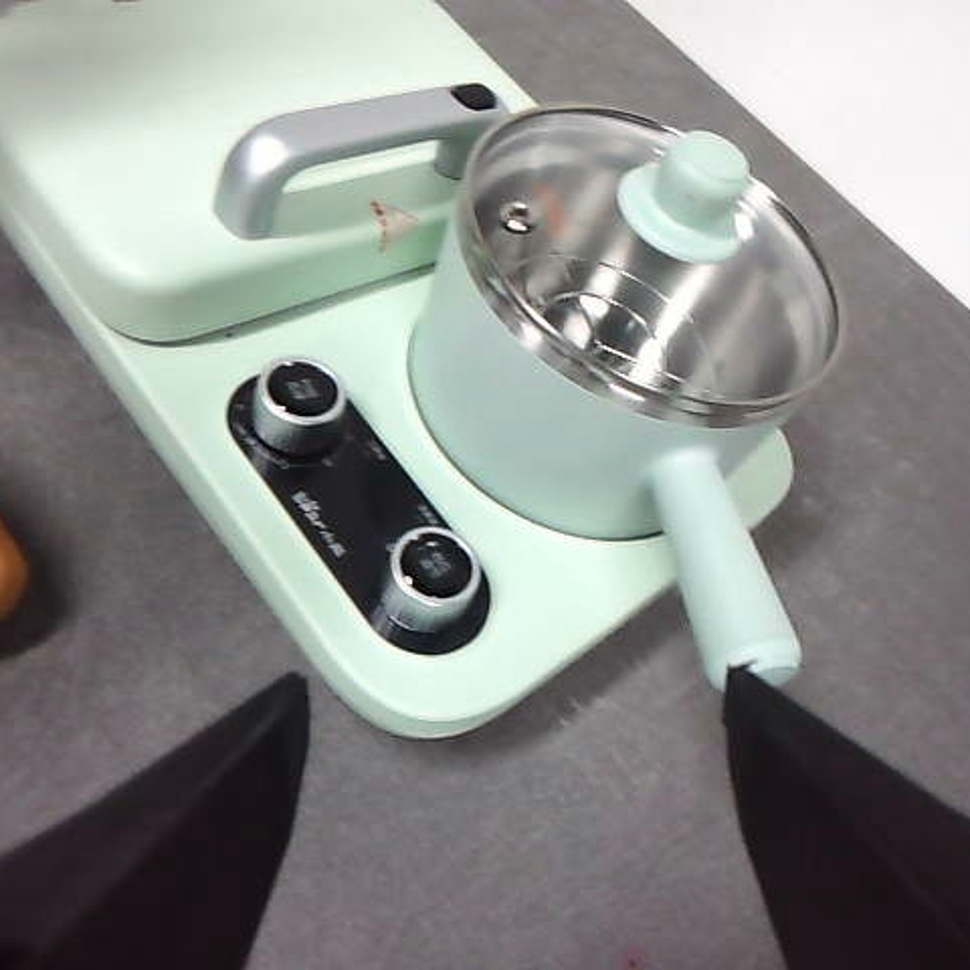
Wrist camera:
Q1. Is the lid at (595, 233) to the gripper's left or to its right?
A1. Right, as far as I can tell.

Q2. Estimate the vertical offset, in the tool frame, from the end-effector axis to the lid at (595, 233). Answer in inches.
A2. Move the gripper 1.2 in up.

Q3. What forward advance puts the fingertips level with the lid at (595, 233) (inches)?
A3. 11.7 in forward.

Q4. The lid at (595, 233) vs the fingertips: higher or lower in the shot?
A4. In the shot, the lid at (595, 233) appears higher than the fingertips.

